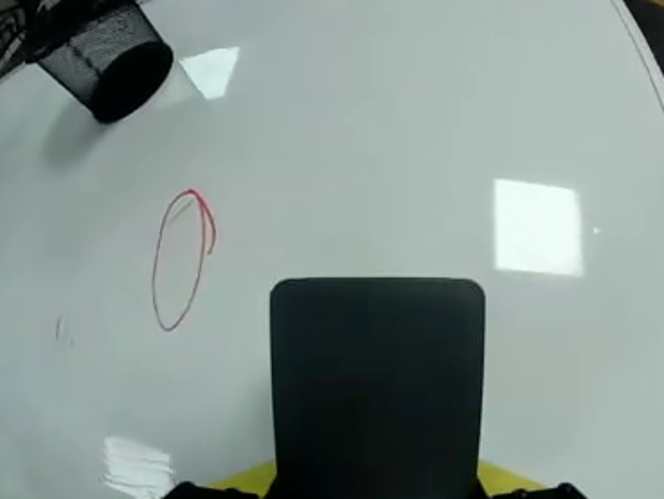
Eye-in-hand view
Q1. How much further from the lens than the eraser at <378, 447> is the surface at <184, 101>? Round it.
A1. 0.17m

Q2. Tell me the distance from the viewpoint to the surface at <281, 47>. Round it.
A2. 0.24m

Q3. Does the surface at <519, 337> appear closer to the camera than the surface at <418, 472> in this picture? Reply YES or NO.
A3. NO

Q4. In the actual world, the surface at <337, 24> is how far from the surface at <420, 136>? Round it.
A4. 0.12m

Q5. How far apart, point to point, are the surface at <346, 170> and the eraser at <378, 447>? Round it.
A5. 0.16m

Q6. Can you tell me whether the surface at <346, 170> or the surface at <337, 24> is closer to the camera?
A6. the surface at <346, 170>

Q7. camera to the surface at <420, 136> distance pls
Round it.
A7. 0.21m

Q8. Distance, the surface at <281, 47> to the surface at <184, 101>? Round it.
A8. 0.08m

